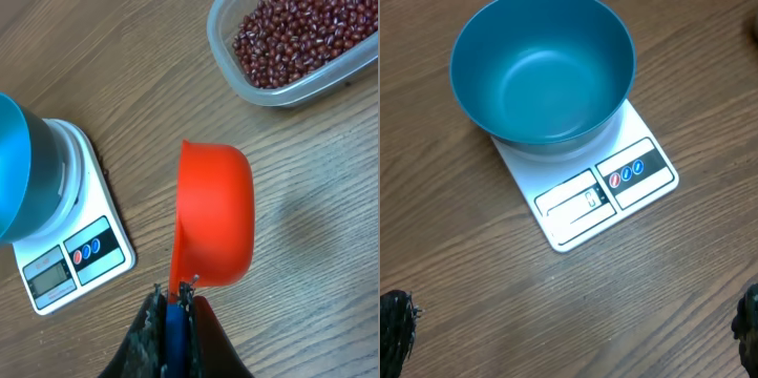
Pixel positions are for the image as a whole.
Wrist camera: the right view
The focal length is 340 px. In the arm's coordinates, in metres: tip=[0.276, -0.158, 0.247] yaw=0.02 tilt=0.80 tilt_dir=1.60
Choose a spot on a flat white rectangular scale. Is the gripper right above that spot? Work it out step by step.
Flat white rectangular scale: at (589, 194)
Spot straight below the gripper: (579, 311)
Offset right in the picture ≈ 0.009 m
Offset up in the picture ≈ 0.113 m
Picture right, in the arm's axes = (cos(yaw), sin(yaw)) = (cos(0.02), sin(0.02)) = (1.000, 0.020)
Picture up, in the arm's axes = (-sin(yaw), cos(yaw)) = (-0.020, 1.000)
Move = offset right * picture right + offset up * picture up = 0.009 * (1.000, 0.020) + 0.113 * (-0.020, 1.000) = (0.007, 0.113) m
Goal = tip + move = (0.276, -0.158) + (0.007, 0.113) = (0.283, -0.045) m
Length of the move = sqrt(0.007^2 + 0.113^2) = 0.113 m
Lined up (within 0.02 m)? 0.113 >= 0.02, so no
